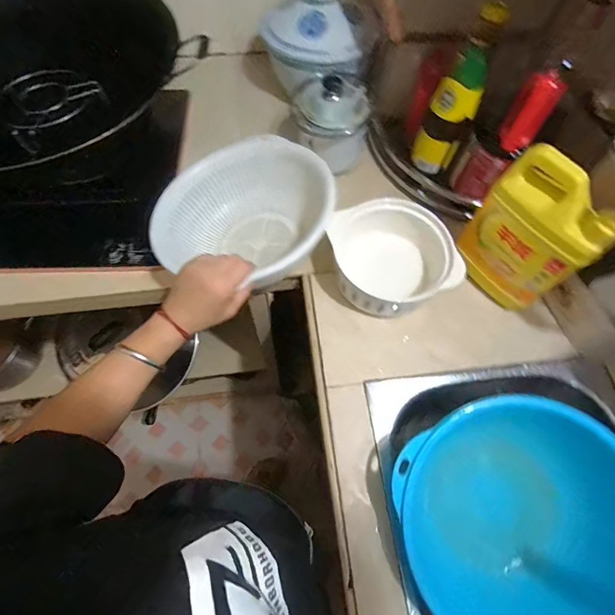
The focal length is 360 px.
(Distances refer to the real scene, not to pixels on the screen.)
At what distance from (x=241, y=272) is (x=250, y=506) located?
0.277m

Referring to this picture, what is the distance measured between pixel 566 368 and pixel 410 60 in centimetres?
56.9

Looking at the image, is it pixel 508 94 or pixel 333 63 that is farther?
pixel 333 63

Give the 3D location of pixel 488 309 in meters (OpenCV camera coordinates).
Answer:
(0.275, 0.003, 0.545)

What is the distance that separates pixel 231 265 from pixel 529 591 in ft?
1.690

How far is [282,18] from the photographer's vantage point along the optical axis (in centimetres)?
65.0

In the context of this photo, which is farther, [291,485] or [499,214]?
[291,485]

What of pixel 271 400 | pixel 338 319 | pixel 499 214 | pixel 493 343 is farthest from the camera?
pixel 271 400

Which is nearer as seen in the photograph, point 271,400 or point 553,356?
point 553,356

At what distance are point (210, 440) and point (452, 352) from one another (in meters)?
1.055

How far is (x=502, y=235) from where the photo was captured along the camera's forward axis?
1.615 ft

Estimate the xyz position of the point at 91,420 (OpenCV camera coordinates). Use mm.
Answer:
(-232, 121, 386)

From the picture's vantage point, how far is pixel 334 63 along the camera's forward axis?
2.104 feet

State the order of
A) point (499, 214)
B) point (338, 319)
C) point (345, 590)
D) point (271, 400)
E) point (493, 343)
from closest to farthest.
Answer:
point (345, 590) → point (499, 214) → point (493, 343) → point (338, 319) → point (271, 400)

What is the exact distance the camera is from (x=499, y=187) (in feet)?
1.517

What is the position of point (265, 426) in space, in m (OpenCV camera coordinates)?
(-0.156, 0.438, 1.326)

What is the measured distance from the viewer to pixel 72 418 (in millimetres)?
371

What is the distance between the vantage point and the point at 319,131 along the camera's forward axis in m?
0.609

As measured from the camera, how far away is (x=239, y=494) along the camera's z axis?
0.424 meters

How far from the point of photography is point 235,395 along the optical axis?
135.9 cm

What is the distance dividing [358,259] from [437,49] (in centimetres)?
40.2

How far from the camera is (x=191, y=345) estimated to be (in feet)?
3.534

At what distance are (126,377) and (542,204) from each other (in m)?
0.524
